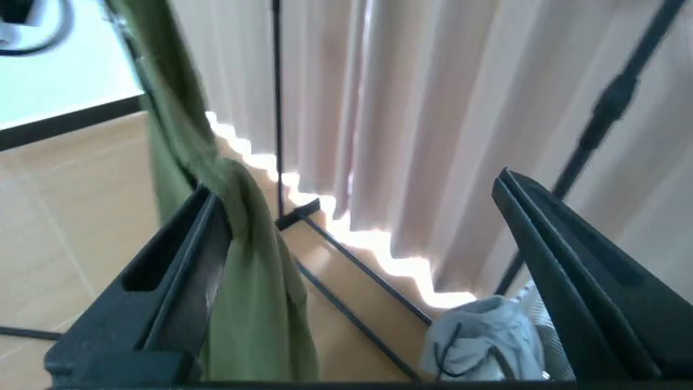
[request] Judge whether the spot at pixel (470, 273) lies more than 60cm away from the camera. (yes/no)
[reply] yes
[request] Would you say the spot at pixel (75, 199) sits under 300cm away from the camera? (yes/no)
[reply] yes
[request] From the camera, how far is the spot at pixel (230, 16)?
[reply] The spot at pixel (230, 16) is at a depth of 102.7cm.
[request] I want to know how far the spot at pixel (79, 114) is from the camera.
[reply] The range from the camera to the spot at pixel (79, 114) is 163.7cm.
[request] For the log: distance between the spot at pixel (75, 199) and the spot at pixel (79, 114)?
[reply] As the crow flies, the spot at pixel (75, 199) to the spot at pixel (79, 114) is 57.9cm.
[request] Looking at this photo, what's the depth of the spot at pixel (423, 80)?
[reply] The spot at pixel (423, 80) lies at roughly 72.6cm from the camera.
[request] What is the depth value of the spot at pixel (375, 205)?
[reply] The distance from the camera to the spot at pixel (375, 205) is 109.7cm.
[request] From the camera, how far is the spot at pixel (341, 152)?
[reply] The image puts the spot at pixel (341, 152) at a depth of 104.4cm.
